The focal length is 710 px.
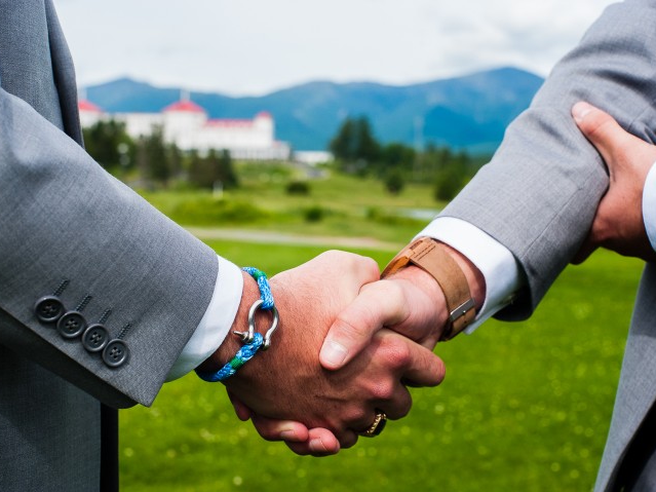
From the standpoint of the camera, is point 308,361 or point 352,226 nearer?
point 308,361

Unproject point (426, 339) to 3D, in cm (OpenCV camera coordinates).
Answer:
(33, 31, 236)

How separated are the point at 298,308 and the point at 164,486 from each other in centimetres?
445

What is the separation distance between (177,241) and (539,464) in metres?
5.74

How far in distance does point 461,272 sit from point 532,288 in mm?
232

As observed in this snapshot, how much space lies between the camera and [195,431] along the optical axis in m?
7.36

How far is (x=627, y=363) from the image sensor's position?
7.02 feet

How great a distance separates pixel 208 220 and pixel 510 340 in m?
30.7

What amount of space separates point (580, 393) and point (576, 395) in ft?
0.49

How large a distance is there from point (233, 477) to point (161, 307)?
16.3 feet

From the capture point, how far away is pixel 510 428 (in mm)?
7430

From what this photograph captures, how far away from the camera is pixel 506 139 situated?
248 cm

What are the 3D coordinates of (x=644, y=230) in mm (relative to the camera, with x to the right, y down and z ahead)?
(945, -46, 2121)

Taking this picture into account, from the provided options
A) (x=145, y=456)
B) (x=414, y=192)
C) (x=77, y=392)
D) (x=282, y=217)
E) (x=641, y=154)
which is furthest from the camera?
(x=414, y=192)

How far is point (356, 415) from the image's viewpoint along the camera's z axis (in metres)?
2.19

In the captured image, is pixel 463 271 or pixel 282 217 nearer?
pixel 463 271

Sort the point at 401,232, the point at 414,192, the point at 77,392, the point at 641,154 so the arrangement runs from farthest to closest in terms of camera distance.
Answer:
the point at 414,192
the point at 401,232
the point at 641,154
the point at 77,392

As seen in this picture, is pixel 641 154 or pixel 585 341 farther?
pixel 585 341

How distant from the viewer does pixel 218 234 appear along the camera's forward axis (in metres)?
32.6

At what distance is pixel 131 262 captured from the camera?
1485mm

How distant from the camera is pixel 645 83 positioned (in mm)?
2252

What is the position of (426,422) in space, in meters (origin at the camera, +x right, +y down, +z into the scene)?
(1.06, 1.90, 7.63)

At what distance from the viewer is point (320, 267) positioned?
7.48ft
